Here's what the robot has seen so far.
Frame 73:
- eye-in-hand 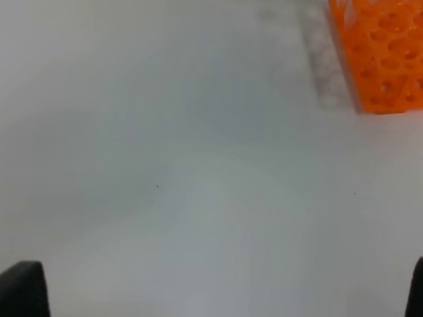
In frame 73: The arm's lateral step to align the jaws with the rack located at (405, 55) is 18.2 centimetres to the right.
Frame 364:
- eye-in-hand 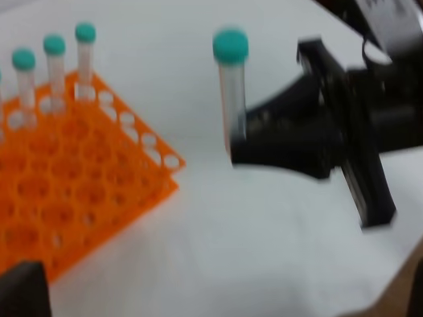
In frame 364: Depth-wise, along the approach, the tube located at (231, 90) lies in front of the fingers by 18.8 centimetres.
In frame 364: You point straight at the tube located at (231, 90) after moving 0.6 centimetres to the right and 0.7 centimetres up.
